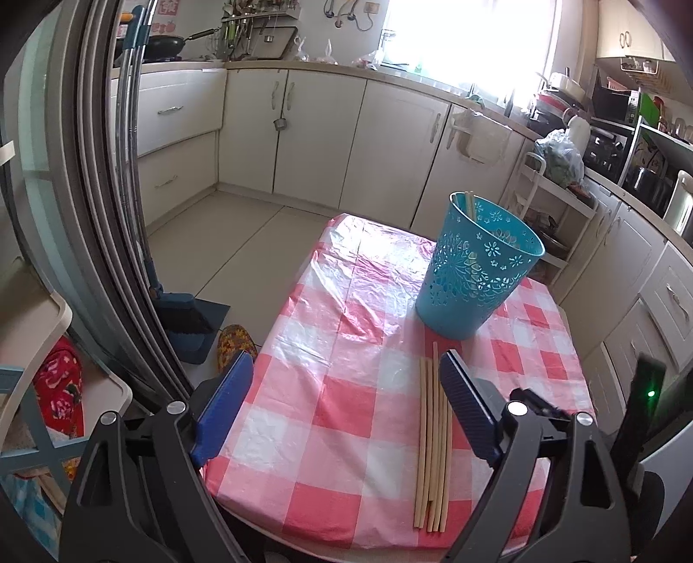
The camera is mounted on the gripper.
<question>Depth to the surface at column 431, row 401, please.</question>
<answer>25.4cm.</answer>
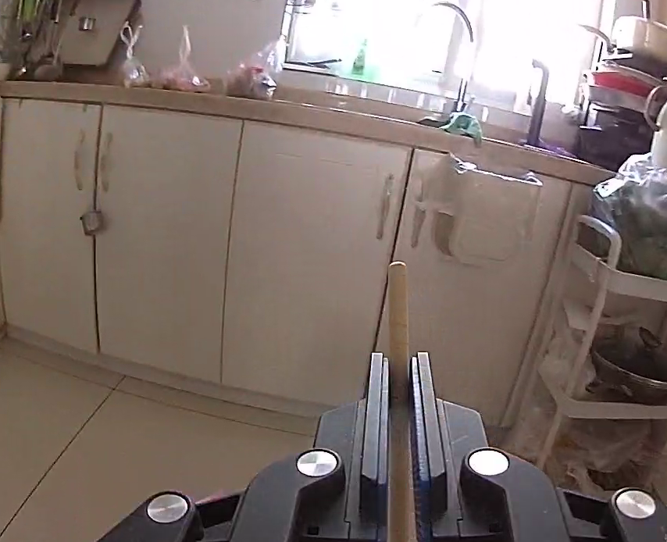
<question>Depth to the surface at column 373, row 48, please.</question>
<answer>146.9cm.</answer>
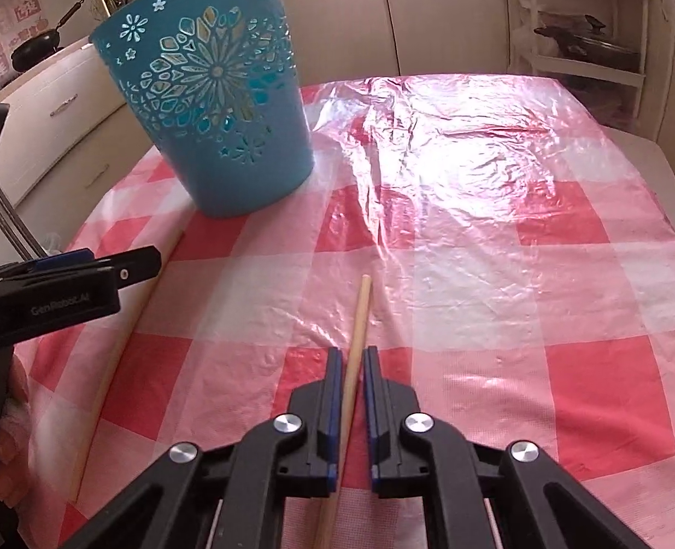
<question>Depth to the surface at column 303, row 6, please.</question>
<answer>82.8cm.</answer>
